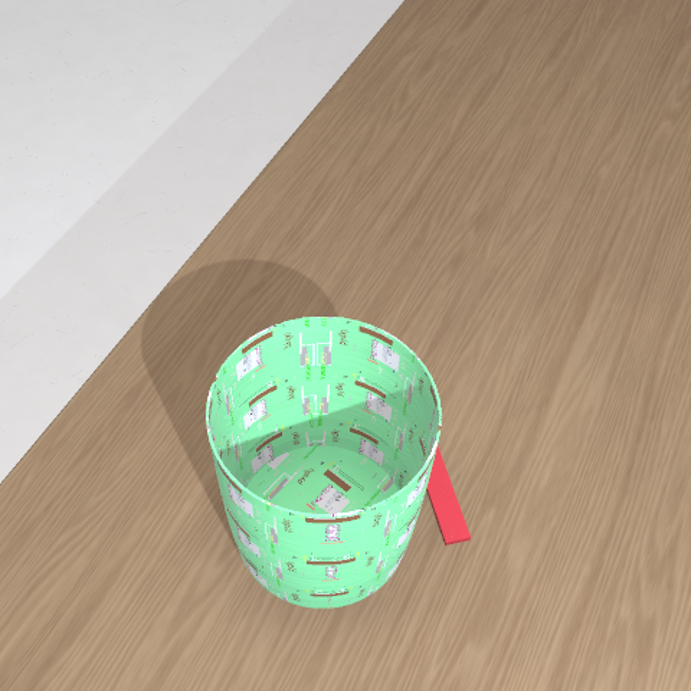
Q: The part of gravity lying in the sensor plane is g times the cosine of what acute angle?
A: 53°
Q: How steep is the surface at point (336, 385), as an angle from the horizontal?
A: 89°
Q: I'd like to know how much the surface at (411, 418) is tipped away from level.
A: 89°
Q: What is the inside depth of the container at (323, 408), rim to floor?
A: 14.7 cm
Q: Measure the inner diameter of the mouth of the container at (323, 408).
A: 12.8 cm
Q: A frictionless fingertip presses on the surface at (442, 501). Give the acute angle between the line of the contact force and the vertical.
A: 1°
